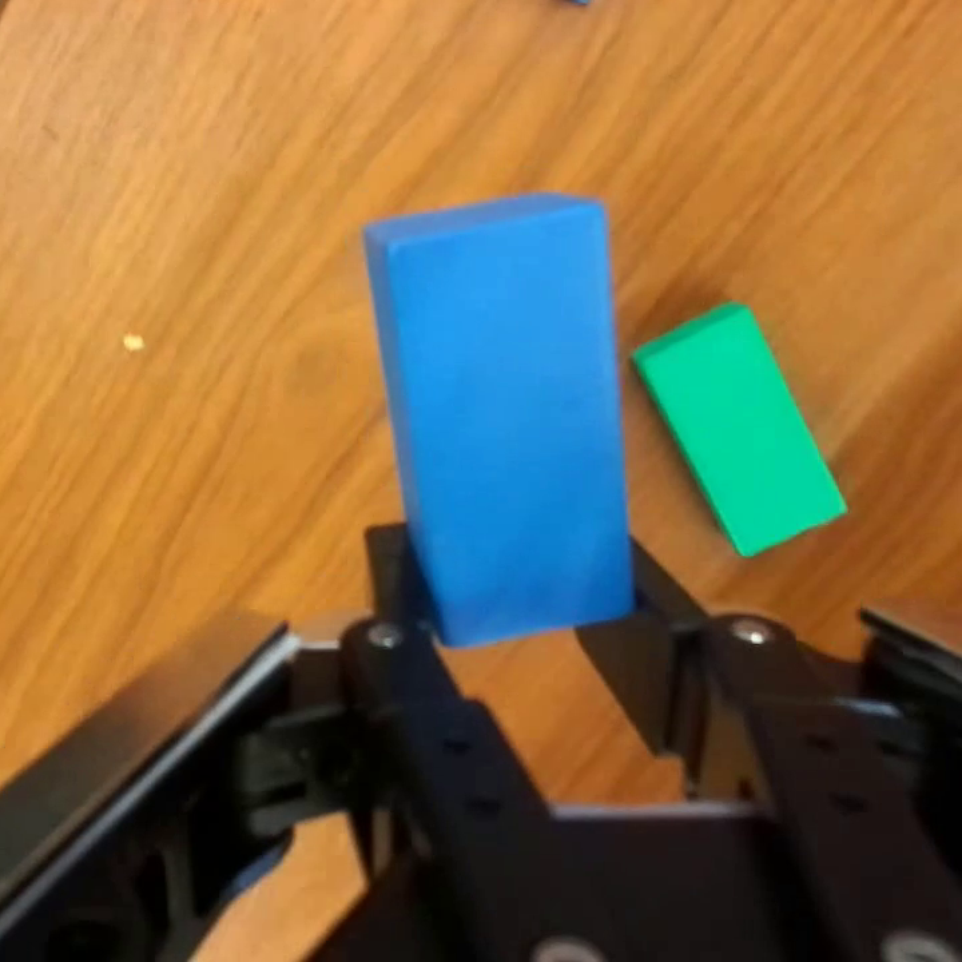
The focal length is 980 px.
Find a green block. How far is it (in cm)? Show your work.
Pixel: (740, 434)
Edge pixels: (685, 323), (791, 537)
Apparent size = sqrt((791 - 685)^2 + (537 - 323)^2) = 239 px
True size ≈ 6.2 cm
Depth = focal length * true size / apparent size = 980 * 6.2 / 239 = 25.4 cm
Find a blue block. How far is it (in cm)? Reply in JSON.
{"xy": [513, 414], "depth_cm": 13.8}
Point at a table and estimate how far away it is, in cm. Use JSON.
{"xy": [159, 508], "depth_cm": 28.8}
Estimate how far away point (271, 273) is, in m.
0.262
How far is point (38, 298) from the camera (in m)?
0.274
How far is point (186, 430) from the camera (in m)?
0.279
